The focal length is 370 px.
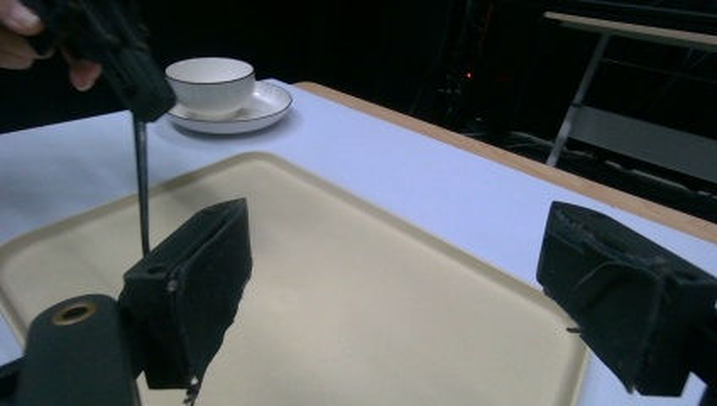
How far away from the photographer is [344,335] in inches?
9.86

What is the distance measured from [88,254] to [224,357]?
153mm

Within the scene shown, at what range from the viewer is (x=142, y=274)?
6.1 cm

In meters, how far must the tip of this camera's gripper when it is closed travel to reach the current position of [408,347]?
0.16

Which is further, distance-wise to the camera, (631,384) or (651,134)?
(651,134)

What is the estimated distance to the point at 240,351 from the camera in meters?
0.23

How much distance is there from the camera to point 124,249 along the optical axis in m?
0.30

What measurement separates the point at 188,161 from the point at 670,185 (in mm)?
2270

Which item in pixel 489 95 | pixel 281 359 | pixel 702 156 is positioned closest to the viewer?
pixel 281 359

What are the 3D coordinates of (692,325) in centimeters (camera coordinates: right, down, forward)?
(5.5, 2.0, 6.0)

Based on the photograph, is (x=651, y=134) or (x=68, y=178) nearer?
(x=68, y=178)

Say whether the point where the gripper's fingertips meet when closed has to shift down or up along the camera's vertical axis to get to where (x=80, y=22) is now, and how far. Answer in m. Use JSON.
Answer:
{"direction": "up", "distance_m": 0.109}

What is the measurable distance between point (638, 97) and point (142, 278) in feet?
6.54

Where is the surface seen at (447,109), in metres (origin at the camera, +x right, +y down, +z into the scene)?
(0.464, -0.484, 1.905)

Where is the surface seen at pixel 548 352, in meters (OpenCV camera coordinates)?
(0.132, 0.104, 0.253)

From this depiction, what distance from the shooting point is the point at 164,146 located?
1.467ft

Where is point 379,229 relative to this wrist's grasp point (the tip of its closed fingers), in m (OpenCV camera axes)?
(0.012, 0.019, 0.237)

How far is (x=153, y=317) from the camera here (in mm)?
63

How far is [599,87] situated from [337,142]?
1607 mm

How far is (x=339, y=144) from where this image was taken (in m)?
0.49

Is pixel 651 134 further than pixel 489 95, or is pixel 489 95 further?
pixel 489 95

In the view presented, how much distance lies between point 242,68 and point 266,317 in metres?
0.40

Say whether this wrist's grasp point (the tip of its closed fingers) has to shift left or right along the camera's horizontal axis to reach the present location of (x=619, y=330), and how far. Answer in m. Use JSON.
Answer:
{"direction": "right", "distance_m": 0.040}

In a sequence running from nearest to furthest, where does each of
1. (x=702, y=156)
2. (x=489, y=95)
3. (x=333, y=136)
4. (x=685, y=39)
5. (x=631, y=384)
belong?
(x=631, y=384) < (x=333, y=136) < (x=685, y=39) < (x=702, y=156) < (x=489, y=95)

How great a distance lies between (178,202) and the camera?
0.36 m

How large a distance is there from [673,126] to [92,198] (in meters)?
2.01

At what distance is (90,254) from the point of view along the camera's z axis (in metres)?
0.29
